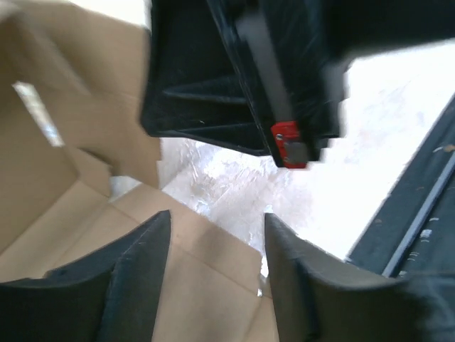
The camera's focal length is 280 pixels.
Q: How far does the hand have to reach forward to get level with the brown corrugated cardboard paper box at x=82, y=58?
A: About 4.1 cm
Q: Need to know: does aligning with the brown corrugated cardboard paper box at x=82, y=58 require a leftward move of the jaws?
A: Yes
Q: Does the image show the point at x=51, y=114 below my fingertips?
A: No
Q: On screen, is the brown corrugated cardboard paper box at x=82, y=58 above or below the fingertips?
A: Above
